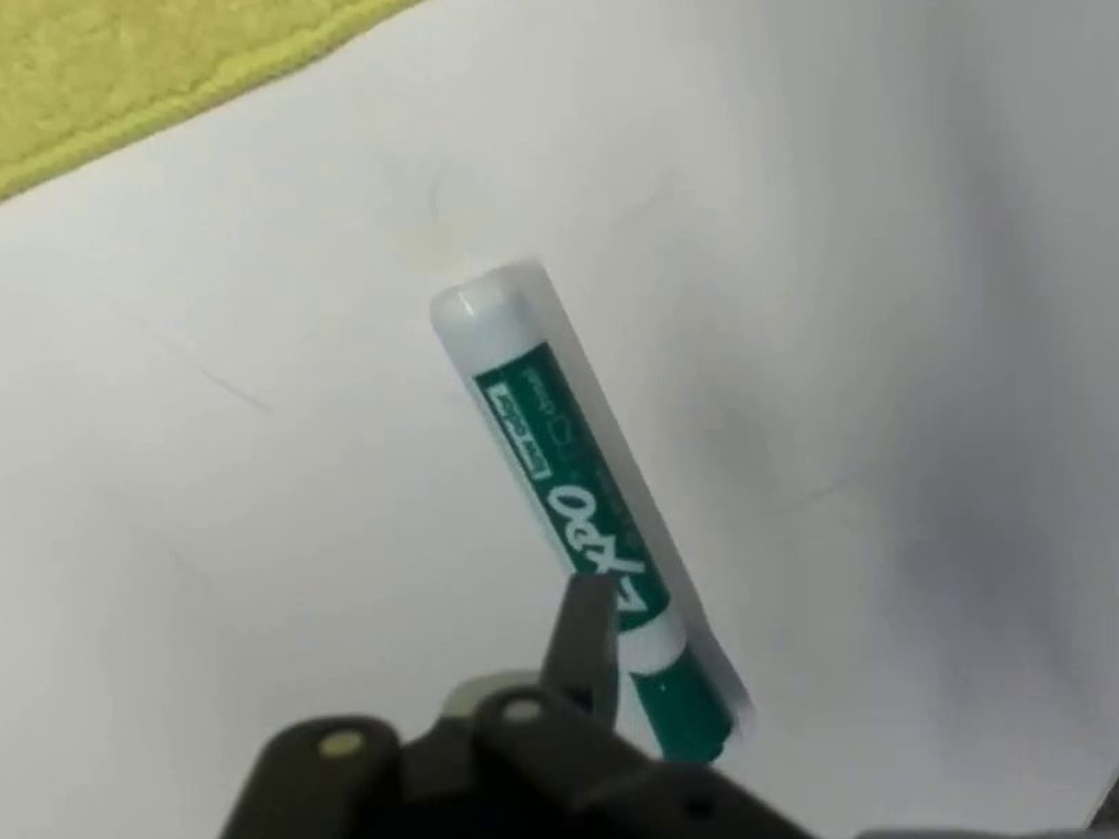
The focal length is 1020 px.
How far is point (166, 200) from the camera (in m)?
0.20
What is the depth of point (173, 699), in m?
0.24
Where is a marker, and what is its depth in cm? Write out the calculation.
Pixel: (583, 511)
Opposite edges: (478, 279), (716, 756)
Span in pixels = sqrt((716 - 478)**2 + (756 - 279)**2) = 533 px
True span ~ 12.0 cm
Depth = focal length * true span / span in pixels = 1020 * 12.0 / 533 = 23.0 cm
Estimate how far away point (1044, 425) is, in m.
0.24
